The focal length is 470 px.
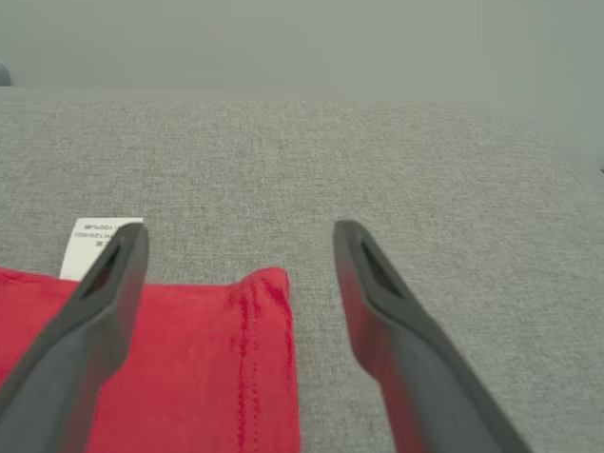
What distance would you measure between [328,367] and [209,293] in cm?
4.9

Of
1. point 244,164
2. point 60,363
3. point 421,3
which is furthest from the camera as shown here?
point 421,3

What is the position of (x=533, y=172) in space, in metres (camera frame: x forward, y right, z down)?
(0.293, 0.131, -0.031)

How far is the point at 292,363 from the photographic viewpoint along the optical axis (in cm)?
15.6

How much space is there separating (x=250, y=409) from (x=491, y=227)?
0.511ft

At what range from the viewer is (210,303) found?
0.551 ft

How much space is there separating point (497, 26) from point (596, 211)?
416 millimetres

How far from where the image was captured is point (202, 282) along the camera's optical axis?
7.08 inches

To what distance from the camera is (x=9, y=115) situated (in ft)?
0.786

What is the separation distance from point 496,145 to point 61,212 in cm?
25.5

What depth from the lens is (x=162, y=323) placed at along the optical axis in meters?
0.159

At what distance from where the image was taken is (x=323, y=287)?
19.2 cm

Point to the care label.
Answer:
(99, 239)

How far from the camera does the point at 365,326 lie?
0.295 feet

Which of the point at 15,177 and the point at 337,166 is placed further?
the point at 337,166

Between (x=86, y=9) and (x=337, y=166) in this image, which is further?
(x=86, y=9)

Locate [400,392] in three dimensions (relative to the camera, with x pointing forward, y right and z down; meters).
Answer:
(0.078, 0.015, 0.026)

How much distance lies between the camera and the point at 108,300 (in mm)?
80
